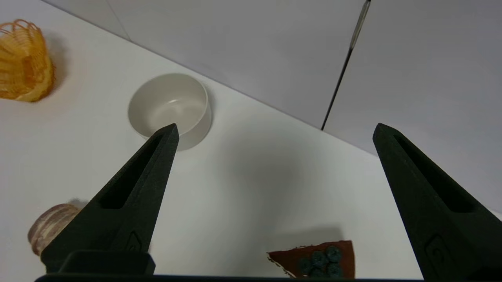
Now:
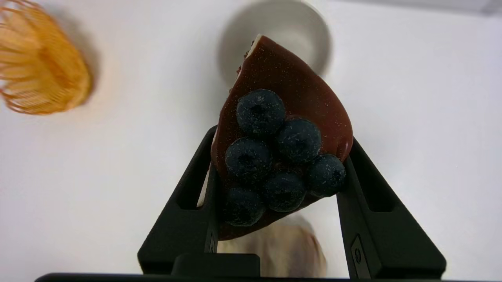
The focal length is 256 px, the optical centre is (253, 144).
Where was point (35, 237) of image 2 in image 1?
out of view
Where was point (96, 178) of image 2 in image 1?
[7, 158]
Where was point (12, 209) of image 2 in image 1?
out of view
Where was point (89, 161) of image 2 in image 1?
[10, 144]
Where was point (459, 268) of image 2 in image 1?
out of view
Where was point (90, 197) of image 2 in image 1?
out of view
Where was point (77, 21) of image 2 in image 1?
[67, 49]
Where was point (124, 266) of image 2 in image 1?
out of view
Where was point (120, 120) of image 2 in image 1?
[54, 122]
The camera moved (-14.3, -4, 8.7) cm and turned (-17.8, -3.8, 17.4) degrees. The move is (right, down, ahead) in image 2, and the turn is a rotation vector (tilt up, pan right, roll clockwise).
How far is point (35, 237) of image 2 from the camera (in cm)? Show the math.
Match in image 1: out of view, so can't triangulate
Estimated depth ≈ 33.6 cm
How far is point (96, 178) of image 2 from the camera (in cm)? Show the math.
Match in image 1: (7, 158)
Lens distortion: small
Corrected for the turn = (7, 158) rotated by (17.8, 3.8, -17.4) degrees = (43, 147)
Shift in x = 43 - 96 = -53 px
Pixels from centre = 43 - 253 = -210 px
Depth = (focal length * move right - pixels from centre * move ahead) / shift = (256 * (-14.3) - (-210) * 8.7) / (-53) = (-3660.8 - (-1827)) / (-53) = -1833.8 / (-53) = 34.6 cm
